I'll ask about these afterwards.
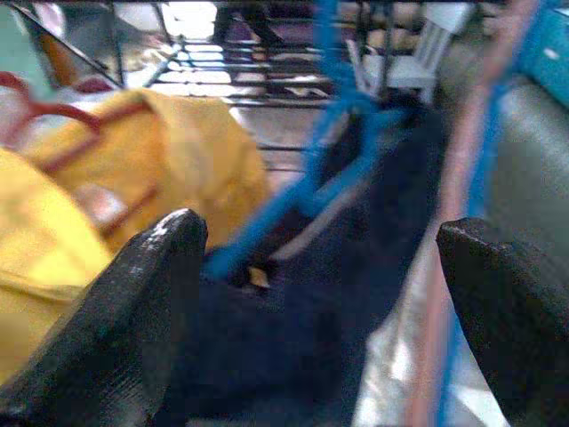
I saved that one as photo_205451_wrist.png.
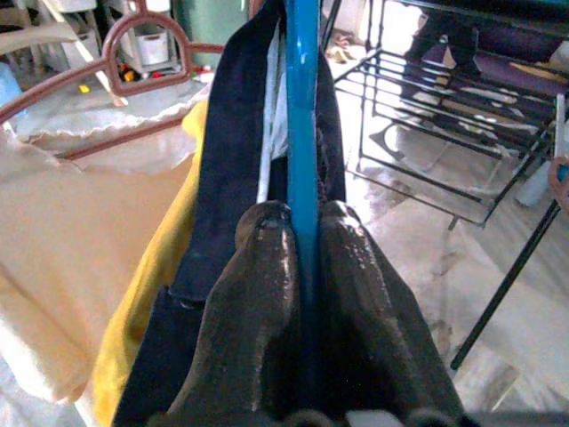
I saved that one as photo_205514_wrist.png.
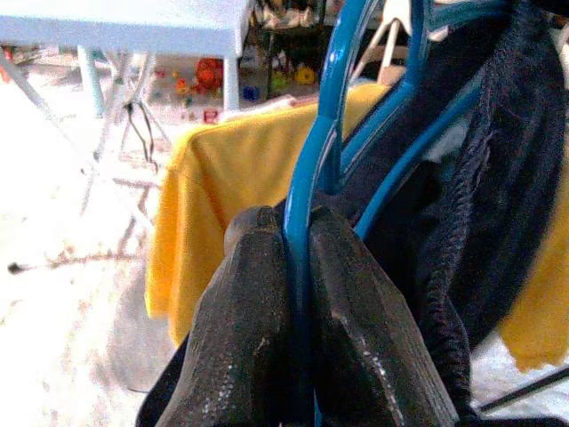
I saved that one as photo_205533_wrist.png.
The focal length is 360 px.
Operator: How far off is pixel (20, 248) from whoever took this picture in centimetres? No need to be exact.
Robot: 113
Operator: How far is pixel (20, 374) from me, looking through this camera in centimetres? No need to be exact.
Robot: 85
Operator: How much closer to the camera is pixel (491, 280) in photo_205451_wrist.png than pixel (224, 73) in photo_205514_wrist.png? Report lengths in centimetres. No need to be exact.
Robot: 9
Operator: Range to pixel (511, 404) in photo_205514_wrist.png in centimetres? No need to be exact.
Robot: 81
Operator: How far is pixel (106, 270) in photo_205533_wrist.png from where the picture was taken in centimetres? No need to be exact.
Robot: 108
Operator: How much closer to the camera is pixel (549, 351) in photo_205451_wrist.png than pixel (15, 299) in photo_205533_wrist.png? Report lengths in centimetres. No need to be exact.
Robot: 93
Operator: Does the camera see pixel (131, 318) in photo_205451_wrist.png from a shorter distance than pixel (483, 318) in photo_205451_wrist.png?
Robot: Yes
